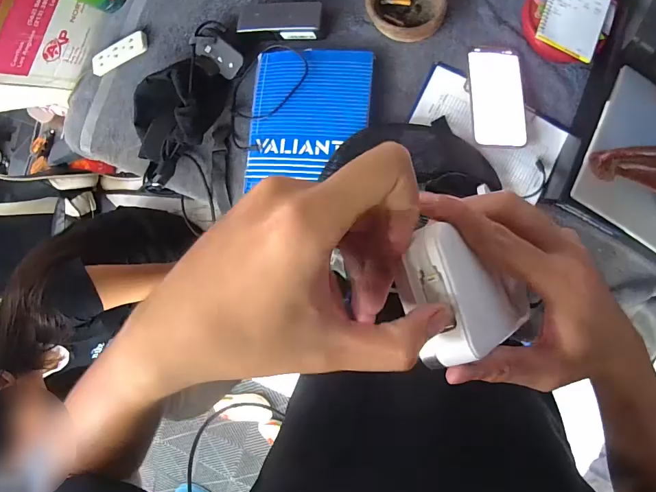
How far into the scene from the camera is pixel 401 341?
0.163 m

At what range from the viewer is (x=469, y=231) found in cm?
19.5

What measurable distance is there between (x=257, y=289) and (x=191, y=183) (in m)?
0.572

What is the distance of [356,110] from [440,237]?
439mm

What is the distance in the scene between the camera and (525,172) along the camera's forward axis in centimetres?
56.2

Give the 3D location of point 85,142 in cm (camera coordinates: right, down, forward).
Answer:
(-46.8, -21.3, 70.5)

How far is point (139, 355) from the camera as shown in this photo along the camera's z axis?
0.177m

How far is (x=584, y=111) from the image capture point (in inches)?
20.09

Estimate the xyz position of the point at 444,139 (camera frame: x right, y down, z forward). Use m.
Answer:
(0.162, -0.158, 0.582)

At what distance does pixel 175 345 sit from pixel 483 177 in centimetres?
51.1

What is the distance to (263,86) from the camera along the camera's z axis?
602 mm

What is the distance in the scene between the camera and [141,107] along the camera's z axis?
2.038ft

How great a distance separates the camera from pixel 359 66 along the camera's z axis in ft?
1.876

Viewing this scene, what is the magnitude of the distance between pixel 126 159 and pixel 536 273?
2.327 feet

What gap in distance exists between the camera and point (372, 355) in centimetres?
16.3

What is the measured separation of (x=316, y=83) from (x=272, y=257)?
49.1 centimetres

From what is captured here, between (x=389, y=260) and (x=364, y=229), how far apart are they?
0.77 inches

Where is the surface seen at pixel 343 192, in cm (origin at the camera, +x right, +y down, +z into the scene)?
(0.6, -2.0, 16.0)
